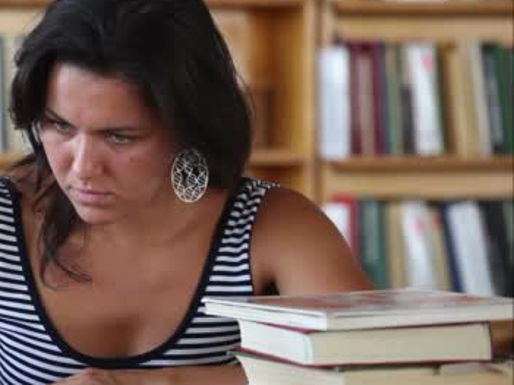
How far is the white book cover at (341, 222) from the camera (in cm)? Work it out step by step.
Endpoints: (321, 205), (352, 246)
Physical span ≈ 12.9 cm
Span in pixels = √((352 - 321)² + (246 - 205)²) = 51 px
Focal length ≈ 2590 px
Depth = focal length × physical span / span in pixels = 2590 × 12.9 / 51 = 655.1 cm
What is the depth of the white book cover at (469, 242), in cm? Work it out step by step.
Endpoints: (460, 201), (479, 294)
Physical span ≈ 24.5 cm
Span in pixels = √((479 - 460)² + (294 - 201)²) = 95 px
Depth = focal length × physical span / span in pixels = 2590 × 24.5 / 95 = 667.9 cm
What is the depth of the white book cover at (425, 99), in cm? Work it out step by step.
Endpoints: (418, 43), (428, 155)
Physical span ≈ 28.6 cm
Span in pixels = √((428 - 418)² + (155 - 43)²) = 112 px
Depth = focal length × physical span / span in pixels = 2590 × 28.6 / 112 = 661.4 cm
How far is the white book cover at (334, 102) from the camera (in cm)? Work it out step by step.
Endpoints: (334, 45), (334, 158)
Physical span ≈ 28.4 cm
Span in pixels = 158 - 45 = 113 px
Depth = focal length × physical span / span in pixels = 2590 × 28.4 / 113 = 650.9 cm
